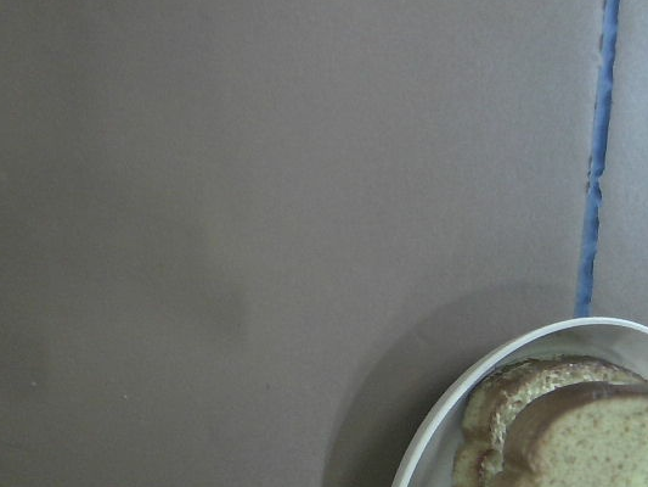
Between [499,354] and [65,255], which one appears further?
[499,354]

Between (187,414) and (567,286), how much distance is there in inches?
7.56

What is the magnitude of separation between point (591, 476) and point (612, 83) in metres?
0.190

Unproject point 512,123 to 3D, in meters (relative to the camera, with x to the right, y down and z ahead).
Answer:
(0.089, -0.057, 0.270)

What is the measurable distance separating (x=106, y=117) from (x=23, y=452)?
0.124 m

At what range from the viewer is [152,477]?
0.712 feet

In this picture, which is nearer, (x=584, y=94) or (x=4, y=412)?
(x=4, y=412)

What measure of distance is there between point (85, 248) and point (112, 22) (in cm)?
8.4

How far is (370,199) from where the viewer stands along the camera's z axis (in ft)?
0.804

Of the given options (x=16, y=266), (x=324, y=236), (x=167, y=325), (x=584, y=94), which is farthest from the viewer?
(x=584, y=94)

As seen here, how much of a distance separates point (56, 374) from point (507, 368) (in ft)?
0.610

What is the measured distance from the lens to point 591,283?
293 mm

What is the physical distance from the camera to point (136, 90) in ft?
0.681

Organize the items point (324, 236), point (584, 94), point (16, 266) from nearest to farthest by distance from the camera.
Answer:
point (16, 266)
point (324, 236)
point (584, 94)

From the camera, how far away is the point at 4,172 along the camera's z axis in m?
0.193

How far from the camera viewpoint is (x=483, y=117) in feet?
0.866

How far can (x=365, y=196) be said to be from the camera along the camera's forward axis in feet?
0.802

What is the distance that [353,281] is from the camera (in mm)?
244

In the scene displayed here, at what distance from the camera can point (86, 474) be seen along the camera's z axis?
0.208 m

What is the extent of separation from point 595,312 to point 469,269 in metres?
0.080

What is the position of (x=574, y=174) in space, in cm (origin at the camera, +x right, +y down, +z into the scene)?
(12.4, -3.4, 28.6)

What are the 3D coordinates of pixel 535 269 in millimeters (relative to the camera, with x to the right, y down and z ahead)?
(103, 13, 280)

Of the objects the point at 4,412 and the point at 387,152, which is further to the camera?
the point at 387,152
